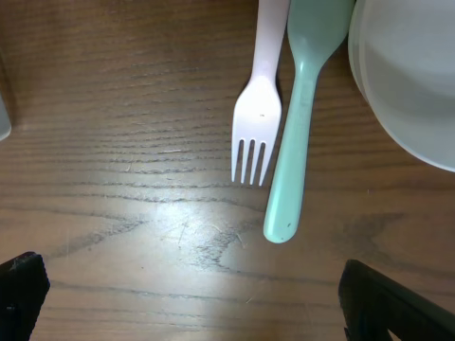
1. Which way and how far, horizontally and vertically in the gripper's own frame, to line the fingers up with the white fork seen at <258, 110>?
right 1.5 inches, then up 1.2 inches
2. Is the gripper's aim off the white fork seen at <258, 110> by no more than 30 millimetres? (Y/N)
N
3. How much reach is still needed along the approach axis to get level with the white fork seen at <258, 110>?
3.7 inches
